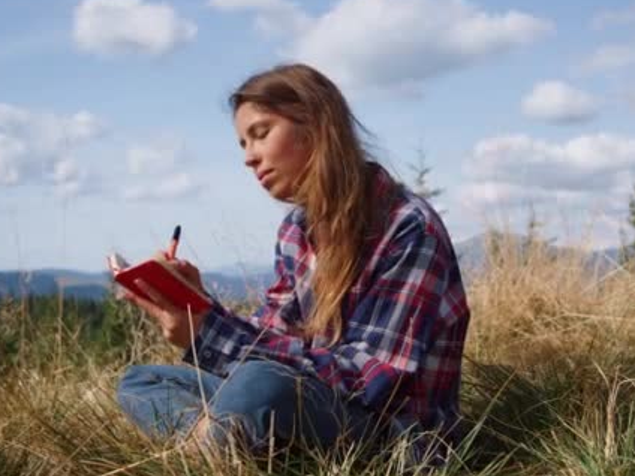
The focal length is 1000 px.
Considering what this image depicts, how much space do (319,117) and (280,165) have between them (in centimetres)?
17

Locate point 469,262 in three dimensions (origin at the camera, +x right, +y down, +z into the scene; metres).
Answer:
(0.85, 0.14, 5.56)

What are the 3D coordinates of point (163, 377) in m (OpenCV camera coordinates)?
(-0.42, 0.39, 2.78)

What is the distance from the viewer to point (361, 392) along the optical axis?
243 cm

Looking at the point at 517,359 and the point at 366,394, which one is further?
the point at 517,359

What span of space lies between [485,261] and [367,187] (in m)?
2.88

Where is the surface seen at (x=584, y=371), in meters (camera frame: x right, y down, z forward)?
(0.89, 0.45, 3.28)

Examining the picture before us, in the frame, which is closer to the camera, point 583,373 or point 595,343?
point 583,373

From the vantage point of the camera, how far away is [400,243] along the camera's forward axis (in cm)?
254

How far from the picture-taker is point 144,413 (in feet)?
8.74

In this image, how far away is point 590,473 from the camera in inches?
86.2

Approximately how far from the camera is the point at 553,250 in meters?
5.61

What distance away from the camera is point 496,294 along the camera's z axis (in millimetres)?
4823

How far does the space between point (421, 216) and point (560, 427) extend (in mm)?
747

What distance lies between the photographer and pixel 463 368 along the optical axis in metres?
3.53

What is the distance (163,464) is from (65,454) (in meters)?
0.43

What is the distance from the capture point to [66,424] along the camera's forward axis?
2792 mm

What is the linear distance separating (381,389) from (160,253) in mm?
664

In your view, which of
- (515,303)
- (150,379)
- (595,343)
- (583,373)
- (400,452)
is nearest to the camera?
(400,452)

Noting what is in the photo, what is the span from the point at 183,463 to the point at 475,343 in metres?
2.15

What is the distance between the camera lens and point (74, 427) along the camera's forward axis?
278cm

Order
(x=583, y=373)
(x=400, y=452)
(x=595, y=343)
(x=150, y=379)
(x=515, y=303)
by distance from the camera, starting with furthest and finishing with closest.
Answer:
(x=515, y=303), (x=595, y=343), (x=583, y=373), (x=150, y=379), (x=400, y=452)

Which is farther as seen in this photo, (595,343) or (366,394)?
(595,343)
